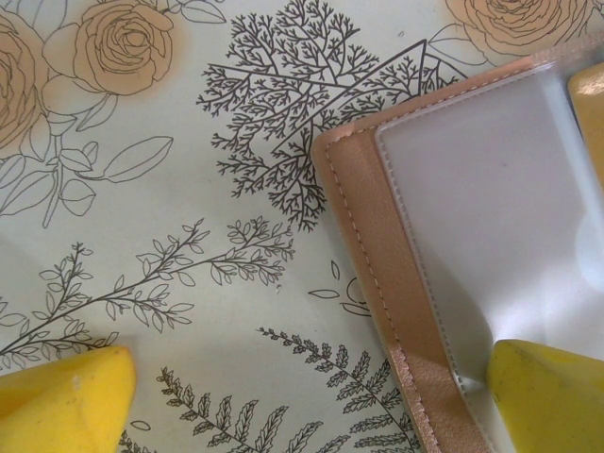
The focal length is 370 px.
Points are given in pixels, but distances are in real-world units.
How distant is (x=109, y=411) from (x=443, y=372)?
8.1cm

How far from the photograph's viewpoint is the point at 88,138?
0.097 meters

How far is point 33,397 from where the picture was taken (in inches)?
2.70

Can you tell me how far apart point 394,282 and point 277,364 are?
3.7 centimetres

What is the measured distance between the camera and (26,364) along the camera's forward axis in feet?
0.317

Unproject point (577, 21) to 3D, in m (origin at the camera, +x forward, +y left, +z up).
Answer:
(0.096, -0.072, 0.054)

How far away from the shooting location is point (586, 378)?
0.069m

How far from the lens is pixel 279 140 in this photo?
0.317 feet

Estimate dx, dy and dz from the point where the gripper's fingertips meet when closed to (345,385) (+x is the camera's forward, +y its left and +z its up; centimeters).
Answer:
(0.2, -0.9, -0.7)

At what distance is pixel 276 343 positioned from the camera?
9.6 cm

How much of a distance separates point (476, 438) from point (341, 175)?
77 mm

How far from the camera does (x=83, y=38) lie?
0.319 feet

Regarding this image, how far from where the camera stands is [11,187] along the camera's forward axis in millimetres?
97

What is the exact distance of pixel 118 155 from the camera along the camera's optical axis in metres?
0.097

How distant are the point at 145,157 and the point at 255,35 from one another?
43mm

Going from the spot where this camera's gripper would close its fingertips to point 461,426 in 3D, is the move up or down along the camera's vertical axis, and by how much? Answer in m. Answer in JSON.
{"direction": "down", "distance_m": 0.017}

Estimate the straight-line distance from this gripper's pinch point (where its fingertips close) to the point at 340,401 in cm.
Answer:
1.4

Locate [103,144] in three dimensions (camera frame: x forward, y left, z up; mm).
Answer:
(97, 54, 22)

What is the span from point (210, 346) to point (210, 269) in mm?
20

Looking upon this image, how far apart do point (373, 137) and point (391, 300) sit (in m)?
0.041

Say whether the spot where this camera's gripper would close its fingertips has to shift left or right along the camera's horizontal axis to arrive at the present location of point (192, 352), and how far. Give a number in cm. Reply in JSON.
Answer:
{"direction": "left", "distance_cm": 3.2}

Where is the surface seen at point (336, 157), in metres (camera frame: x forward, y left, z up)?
(0.092, -0.008, 0.017)
